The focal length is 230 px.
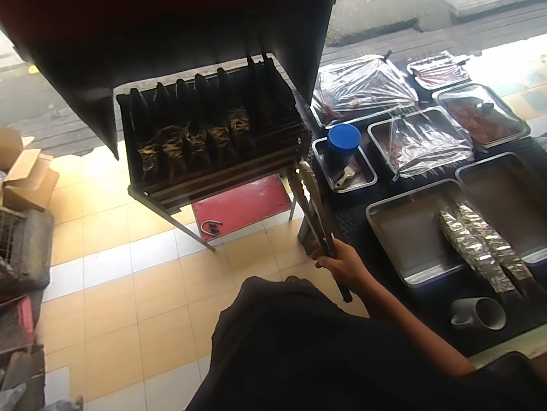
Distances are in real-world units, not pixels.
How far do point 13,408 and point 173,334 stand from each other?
2.215ft

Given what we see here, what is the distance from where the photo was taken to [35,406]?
111.7 cm

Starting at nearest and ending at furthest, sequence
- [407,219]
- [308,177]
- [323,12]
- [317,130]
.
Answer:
[308,177], [323,12], [407,219], [317,130]

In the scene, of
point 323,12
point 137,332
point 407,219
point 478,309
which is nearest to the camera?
point 323,12

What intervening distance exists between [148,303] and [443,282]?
1.495 meters

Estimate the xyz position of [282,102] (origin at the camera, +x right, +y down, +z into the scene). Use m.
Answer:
(0.028, -0.326, 0.738)

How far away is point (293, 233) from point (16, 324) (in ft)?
5.393

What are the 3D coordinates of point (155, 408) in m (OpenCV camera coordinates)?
(-0.590, 1.011, 1.164)

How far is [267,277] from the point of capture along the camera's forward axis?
4.925 ft

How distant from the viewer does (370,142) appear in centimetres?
93.5

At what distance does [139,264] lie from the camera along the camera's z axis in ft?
4.946

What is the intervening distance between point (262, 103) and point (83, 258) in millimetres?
1560

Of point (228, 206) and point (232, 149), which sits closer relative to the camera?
point (232, 149)

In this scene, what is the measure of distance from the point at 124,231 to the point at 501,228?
2.218 m

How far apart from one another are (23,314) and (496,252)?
2.188 m

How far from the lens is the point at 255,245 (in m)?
1.568

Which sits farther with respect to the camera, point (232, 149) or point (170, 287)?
point (170, 287)

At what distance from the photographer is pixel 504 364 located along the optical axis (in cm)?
61.3

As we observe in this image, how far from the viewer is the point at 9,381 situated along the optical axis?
3.758 feet

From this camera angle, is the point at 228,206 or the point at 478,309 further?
the point at 228,206

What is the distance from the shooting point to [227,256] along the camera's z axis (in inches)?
60.74

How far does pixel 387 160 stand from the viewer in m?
0.889

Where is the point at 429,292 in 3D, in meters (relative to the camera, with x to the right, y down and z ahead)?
(0.500, 0.278, 0.746)
